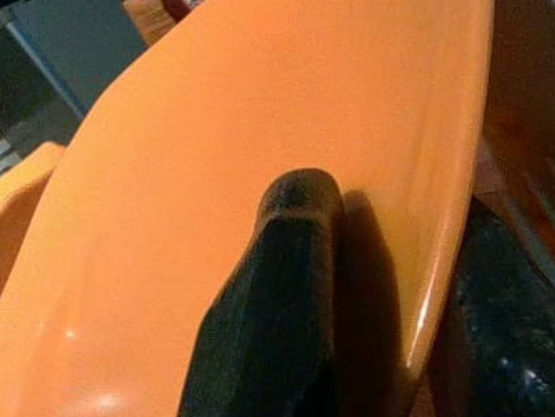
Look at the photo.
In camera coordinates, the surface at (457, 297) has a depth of 6.4 centimetres.
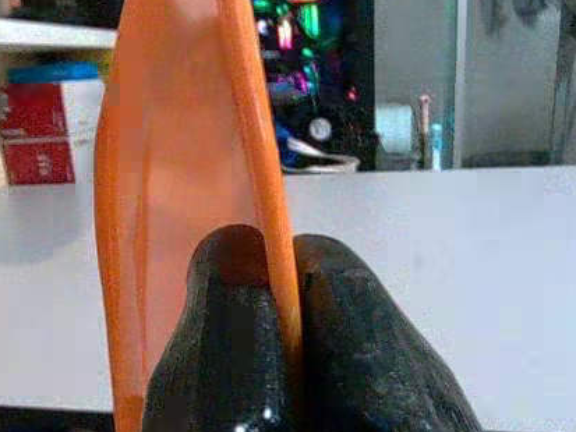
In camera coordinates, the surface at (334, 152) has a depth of 126.5 centimetres.
